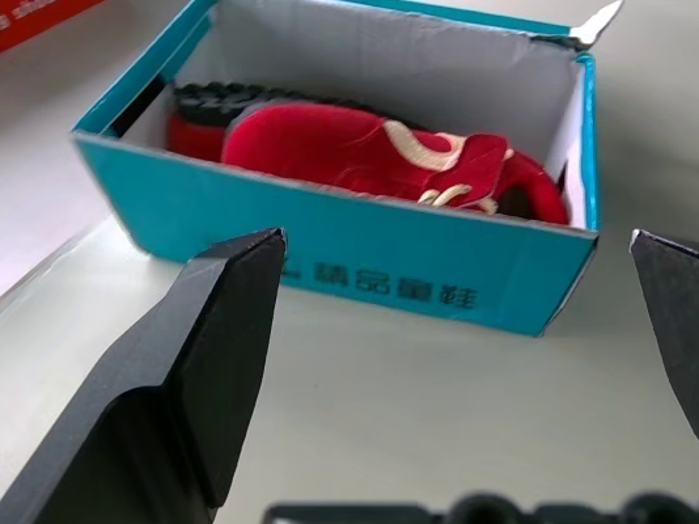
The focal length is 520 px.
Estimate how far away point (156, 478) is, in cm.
6.2
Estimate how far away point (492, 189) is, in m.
0.23
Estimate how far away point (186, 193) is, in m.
0.22
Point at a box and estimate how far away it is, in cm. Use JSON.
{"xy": [439, 66], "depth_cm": 29.4}
